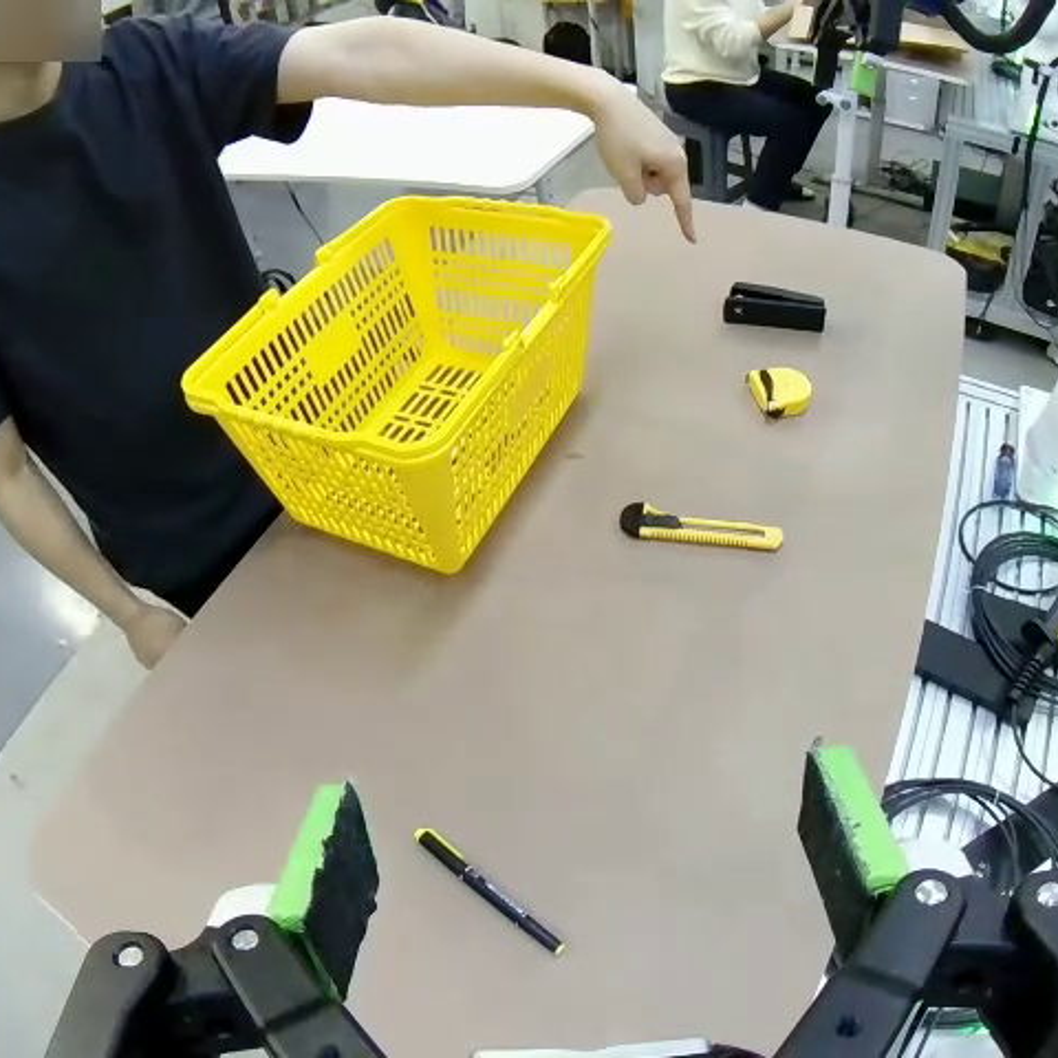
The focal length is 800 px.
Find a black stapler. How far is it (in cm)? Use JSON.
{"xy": [759, 307], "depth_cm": 87.5}
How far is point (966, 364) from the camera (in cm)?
206.4
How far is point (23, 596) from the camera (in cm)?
193.2
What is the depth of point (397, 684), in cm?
62.8
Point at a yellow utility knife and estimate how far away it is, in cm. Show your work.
Location: (646, 523)
Edge pixels: (620, 519), (780, 534)
Apparent size = √((780 - 620)² + (534 - 519)²) = 161 px
Physical size ≈ 14.3 cm
Depth = focal length · physical size / apparent size = 800 · 14.3 / 161 = 71.1 cm
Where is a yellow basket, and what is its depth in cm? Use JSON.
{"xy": [391, 391], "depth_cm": 84.5}
